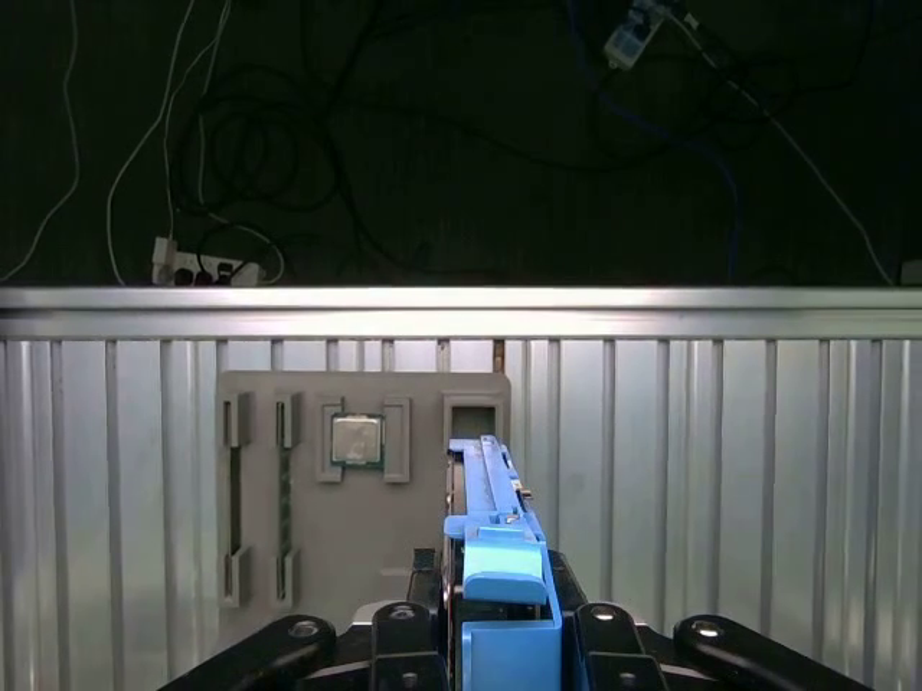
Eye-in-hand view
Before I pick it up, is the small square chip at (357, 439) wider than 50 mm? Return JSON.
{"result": false}
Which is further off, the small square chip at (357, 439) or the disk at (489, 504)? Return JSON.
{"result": "small square chip"}
